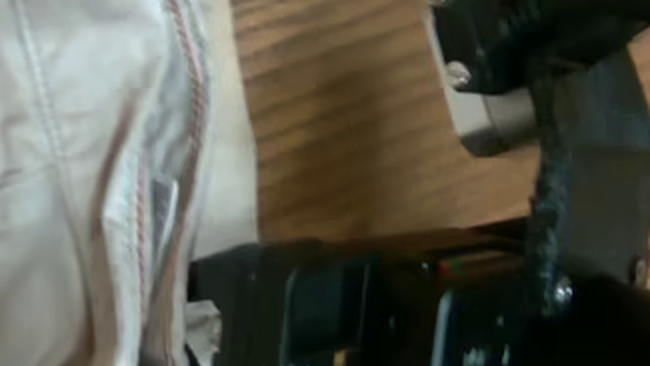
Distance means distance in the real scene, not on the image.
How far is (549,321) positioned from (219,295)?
0.07m

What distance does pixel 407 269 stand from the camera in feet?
0.42

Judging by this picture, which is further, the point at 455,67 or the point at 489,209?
the point at 489,209

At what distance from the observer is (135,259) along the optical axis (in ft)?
0.66

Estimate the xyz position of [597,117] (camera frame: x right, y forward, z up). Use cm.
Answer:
(5.5, 14.5, 1.4)

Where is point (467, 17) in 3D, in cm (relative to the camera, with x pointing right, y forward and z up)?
(2.9, 14.3, 3.5)

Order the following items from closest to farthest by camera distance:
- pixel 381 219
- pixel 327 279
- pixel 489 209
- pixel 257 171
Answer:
pixel 327 279 < pixel 257 171 < pixel 381 219 < pixel 489 209

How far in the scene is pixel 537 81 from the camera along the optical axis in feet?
0.46

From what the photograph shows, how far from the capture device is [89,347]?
0.678 ft

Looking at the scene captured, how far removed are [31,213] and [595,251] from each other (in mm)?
155

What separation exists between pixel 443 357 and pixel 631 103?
2.99 inches

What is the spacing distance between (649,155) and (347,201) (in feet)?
0.38

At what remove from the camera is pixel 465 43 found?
145 millimetres

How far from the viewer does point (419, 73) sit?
10.51 inches

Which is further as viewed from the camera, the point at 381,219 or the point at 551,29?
the point at 381,219

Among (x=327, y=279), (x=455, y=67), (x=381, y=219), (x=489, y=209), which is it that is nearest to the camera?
(x=327, y=279)

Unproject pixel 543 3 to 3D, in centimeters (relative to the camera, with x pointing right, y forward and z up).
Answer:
(4.2, 13.6, 3.5)

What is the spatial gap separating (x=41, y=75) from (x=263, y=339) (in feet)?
0.39

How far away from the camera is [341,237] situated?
25.7 cm

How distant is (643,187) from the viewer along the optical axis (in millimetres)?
161

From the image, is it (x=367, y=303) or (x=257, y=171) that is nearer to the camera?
(x=367, y=303)

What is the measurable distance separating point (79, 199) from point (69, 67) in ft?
0.14

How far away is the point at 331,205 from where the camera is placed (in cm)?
25.3
